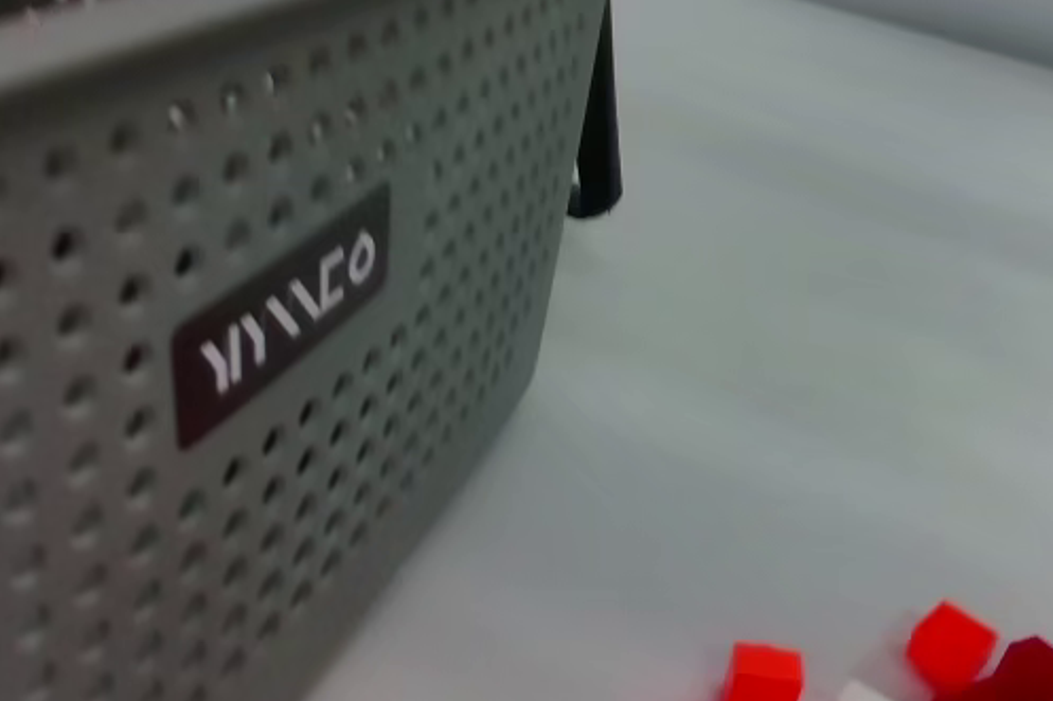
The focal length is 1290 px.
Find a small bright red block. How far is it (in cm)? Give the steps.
Position in the image: (950, 651)
Edge pixels: (926, 681), (970, 616)
Size in the image = sqrt((970 - 926)^2 + (681 - 616)^2) = 78 px
Real size ≈ 1.9 cm
Depth = focal length * real size / size in the image = 1290 * 1.9 / 78 = 31.4 cm
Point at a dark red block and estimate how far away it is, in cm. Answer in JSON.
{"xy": [1034, 682], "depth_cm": 30.5}
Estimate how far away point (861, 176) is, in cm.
57.9
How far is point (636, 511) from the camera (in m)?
0.344
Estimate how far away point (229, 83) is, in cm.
16.8
